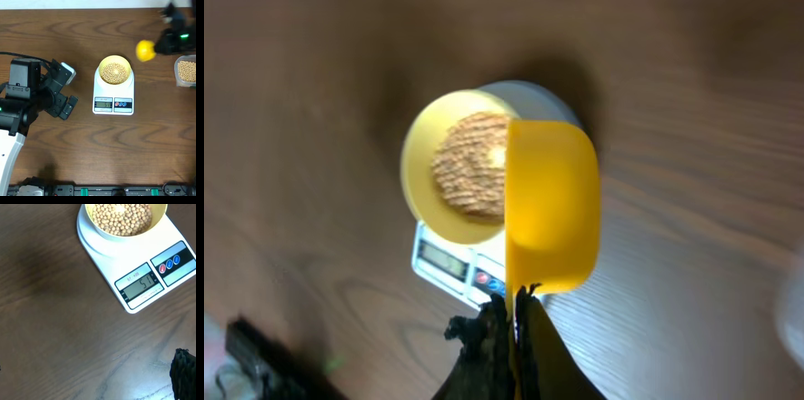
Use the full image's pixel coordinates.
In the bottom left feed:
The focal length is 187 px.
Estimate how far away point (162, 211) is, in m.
0.267
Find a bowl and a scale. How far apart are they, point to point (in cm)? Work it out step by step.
Bowl: at (126, 216), depth ≈ 30.0 cm
Scale: at (158, 273), depth ≈ 31.2 cm
Gap in the image plane ≈ 10.7 cm
Depth gap = 31.2 - 30.0 = 1.2 cm
Distance = √(gap in the image plane² + depth gap²) = √(10.7² + 1.2²) = 10.8 cm
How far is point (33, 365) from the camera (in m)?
0.313
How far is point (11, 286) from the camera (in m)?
0.339
